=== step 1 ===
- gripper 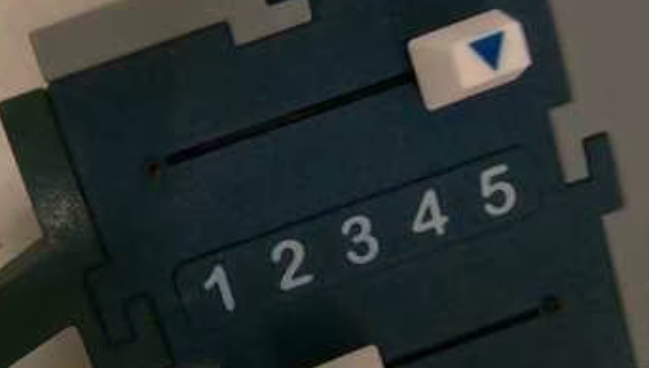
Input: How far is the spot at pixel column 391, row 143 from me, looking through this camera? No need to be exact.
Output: 17 centimeters
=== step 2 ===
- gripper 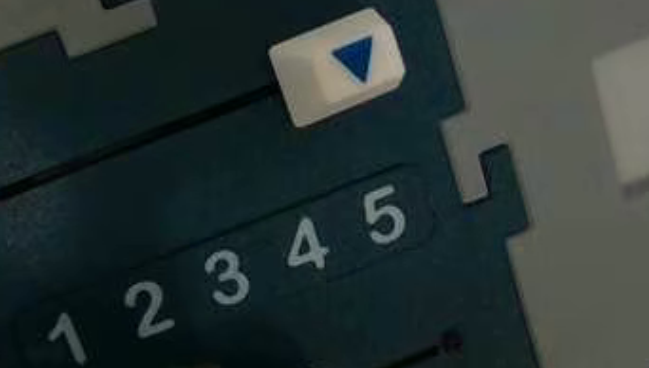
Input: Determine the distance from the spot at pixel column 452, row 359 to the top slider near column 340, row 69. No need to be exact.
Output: 6 centimeters
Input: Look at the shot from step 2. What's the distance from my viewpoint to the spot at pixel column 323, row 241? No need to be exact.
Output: 15 centimeters
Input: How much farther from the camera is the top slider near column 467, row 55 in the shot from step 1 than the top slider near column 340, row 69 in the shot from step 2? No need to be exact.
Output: 3 centimeters
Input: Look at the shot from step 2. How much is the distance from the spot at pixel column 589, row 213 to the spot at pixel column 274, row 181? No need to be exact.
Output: 6 centimeters
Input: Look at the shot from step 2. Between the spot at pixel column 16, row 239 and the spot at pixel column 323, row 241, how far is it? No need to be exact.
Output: 5 centimeters
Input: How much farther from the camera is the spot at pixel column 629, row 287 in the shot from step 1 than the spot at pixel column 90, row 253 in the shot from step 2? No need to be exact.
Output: 5 centimeters
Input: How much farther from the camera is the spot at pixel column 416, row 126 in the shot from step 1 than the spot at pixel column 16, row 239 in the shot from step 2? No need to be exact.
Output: 4 centimeters
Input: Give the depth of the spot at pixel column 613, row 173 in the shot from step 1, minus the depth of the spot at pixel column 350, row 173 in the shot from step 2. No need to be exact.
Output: 4 centimeters
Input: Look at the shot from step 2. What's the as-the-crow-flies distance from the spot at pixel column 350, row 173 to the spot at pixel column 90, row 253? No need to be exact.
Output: 5 centimeters
